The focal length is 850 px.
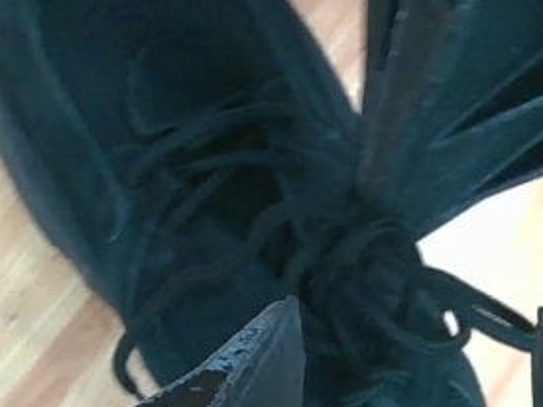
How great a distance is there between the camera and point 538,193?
332mm

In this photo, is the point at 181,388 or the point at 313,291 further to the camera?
the point at 313,291

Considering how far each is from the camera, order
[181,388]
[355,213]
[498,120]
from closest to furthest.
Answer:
[181,388]
[498,120]
[355,213]

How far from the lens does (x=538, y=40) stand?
157mm

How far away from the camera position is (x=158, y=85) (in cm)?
22.4

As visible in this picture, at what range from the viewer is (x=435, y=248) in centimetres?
32.2

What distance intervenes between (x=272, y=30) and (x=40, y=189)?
7.8 cm

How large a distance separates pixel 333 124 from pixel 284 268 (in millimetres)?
50

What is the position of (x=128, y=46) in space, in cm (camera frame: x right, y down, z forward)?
(-3.5, -4.0, 22.5)

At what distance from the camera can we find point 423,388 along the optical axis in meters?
0.211

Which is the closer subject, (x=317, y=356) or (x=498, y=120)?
(x=498, y=120)

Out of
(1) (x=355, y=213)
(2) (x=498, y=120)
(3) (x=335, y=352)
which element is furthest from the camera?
(3) (x=335, y=352)

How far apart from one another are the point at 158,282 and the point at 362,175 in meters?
0.069

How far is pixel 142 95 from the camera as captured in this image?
22.4 cm

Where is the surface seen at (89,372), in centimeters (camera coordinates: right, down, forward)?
(-5.8, 5.6, 29.2)

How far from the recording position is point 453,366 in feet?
0.718

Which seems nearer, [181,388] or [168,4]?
[181,388]

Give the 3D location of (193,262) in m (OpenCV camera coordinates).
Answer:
(-0.018, 0.015, 0.220)

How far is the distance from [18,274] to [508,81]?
0.181 m

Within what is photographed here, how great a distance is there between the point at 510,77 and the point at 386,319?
0.072 meters

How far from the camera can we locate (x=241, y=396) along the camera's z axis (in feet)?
0.330

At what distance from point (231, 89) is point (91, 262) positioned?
61 millimetres

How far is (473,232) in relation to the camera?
32.6 centimetres
